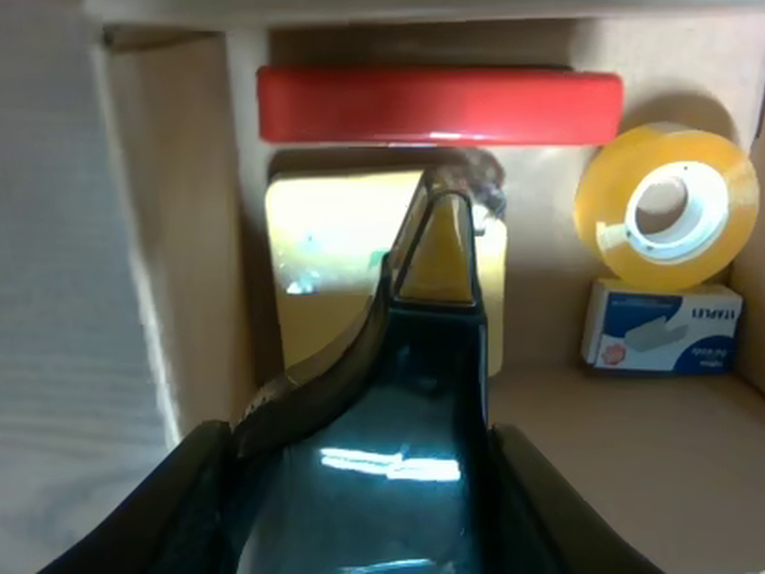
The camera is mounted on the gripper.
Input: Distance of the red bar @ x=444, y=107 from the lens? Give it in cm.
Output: Approx. 16.5 centimetres
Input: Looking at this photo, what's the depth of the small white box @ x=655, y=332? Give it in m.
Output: Approx. 0.215 metres
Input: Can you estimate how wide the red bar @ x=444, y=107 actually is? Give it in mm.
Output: Approx. 20 millimetres
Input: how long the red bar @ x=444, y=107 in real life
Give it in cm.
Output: Approx. 10.0 centimetres
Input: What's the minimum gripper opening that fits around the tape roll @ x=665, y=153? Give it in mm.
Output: Approx. 58 millimetres
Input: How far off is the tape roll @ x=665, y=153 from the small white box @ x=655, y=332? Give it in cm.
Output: Approx. 6.7 centimetres
